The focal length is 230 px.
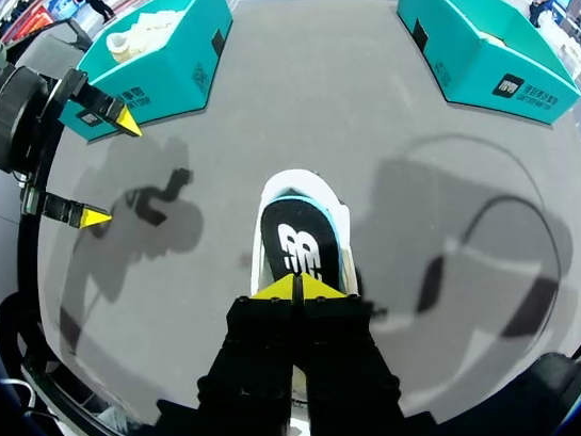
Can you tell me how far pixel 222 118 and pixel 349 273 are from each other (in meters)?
0.28

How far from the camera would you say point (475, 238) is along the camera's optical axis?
0.23 meters

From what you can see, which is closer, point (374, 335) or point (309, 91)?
point (374, 335)

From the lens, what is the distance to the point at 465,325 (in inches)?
8.21

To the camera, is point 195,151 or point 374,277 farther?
point 195,151

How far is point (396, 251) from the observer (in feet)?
0.80

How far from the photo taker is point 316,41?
319 millimetres

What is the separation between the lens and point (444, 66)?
236 mm

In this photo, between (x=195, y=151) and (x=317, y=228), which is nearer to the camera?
(x=317, y=228)

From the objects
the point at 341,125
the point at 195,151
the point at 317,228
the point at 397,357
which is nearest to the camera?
the point at 317,228

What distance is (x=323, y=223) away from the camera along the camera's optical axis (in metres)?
0.15

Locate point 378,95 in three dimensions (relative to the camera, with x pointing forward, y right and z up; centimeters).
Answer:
(28.2, 13.2, 18.0)

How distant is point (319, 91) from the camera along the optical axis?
0.30m

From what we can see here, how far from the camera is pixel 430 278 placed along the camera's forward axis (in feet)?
0.76

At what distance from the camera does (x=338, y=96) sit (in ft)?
0.95

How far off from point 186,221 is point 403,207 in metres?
0.28

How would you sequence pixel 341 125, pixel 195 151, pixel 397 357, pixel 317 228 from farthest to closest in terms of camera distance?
pixel 195 151 > pixel 341 125 > pixel 397 357 > pixel 317 228

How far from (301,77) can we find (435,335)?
0.42 metres

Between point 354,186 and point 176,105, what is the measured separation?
30.3 centimetres

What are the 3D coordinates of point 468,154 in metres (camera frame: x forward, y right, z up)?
(0.247, 0.262, 0.086)

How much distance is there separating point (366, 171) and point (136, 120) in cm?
40.8

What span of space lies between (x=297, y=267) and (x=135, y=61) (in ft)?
1.05

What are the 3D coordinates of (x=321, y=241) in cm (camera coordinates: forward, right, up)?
(15.8, 2.2, -1.7)
